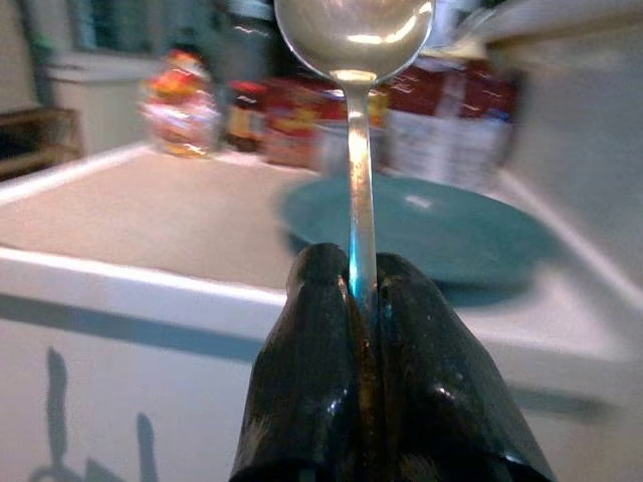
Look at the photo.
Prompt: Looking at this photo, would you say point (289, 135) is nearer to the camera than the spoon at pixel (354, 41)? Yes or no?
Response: No.

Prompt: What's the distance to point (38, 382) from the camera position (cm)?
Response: 33.2 cm.

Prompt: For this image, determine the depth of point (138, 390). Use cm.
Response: 30.9 cm.

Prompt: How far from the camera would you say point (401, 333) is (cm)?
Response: 6.5 cm.

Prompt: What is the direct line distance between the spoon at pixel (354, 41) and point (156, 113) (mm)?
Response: 515 mm.

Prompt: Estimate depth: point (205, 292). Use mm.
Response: 252 mm.

